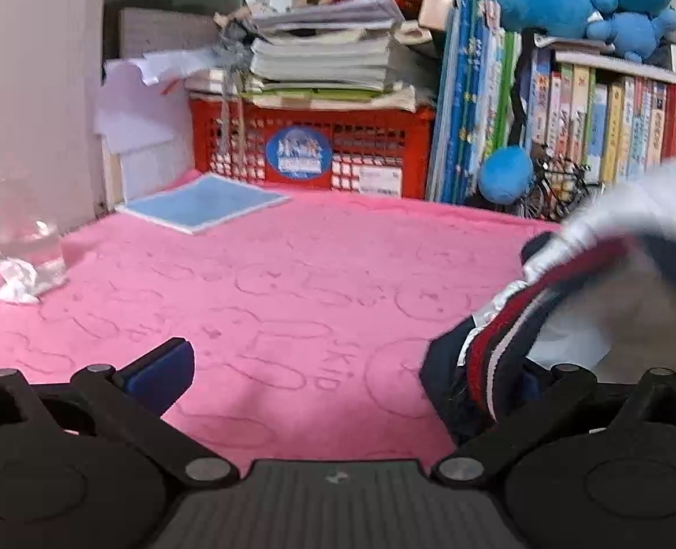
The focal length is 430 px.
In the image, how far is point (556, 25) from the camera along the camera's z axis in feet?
1.43

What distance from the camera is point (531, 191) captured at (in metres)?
0.51

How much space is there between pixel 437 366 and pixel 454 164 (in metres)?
0.35

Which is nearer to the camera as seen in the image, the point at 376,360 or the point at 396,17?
the point at 376,360

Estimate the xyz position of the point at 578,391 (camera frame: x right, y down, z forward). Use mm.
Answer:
(54, 27, 83)

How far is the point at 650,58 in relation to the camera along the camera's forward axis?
42.1 centimetres

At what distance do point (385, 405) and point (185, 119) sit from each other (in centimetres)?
54.7

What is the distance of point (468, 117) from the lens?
50.1cm

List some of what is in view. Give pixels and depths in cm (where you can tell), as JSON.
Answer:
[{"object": "crumpled tissue", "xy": [18, 284], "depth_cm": 27.5}, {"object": "red crate", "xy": [309, 148], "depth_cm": 57.0}, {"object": "pink bunny-print blanket", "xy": [281, 292], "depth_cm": 32.7}, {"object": "blue notebook", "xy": [205, 203], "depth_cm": 52.6}, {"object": "bookshelf", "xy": [627, 119], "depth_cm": 45.5}, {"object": "striped hem", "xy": [503, 344]}]

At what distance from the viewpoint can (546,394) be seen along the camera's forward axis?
0.08 meters

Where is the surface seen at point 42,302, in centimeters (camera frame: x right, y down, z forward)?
(-23.2, 2.7, 28.2)

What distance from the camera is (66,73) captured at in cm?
37.8

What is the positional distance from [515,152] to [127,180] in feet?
1.64

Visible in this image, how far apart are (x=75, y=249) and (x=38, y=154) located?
0.393 feet

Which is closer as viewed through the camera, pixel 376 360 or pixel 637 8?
pixel 376 360

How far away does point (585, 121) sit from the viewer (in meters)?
0.48

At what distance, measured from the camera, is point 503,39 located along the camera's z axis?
0.45 meters

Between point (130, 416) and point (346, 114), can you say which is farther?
point (346, 114)
